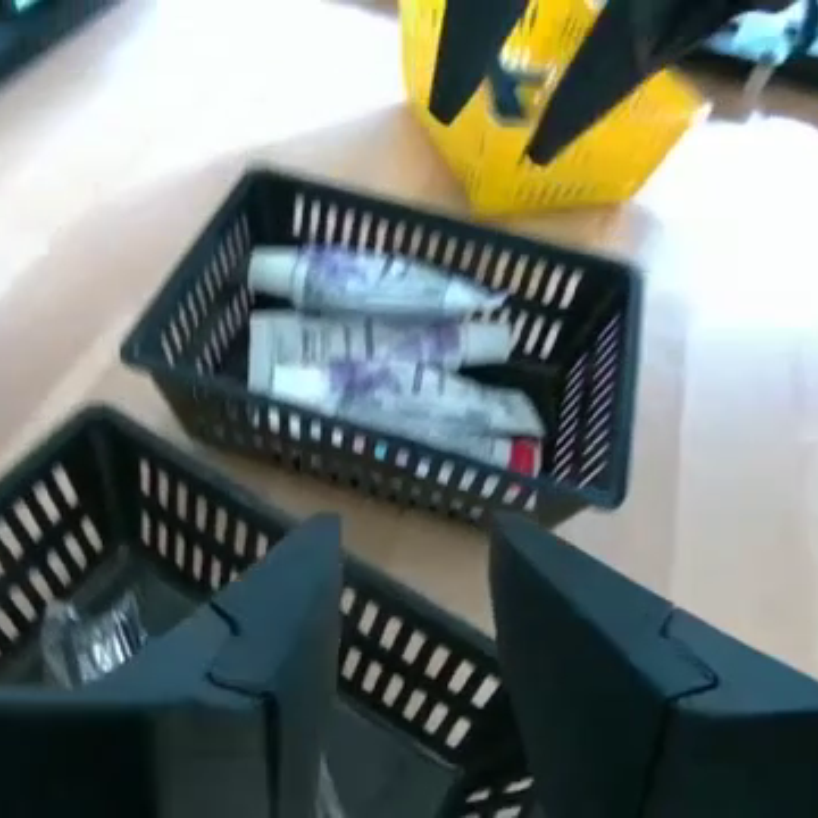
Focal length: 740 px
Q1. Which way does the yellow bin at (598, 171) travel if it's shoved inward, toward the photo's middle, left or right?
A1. left

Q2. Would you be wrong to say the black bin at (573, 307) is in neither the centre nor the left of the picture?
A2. no

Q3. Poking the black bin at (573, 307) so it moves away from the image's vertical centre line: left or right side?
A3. left

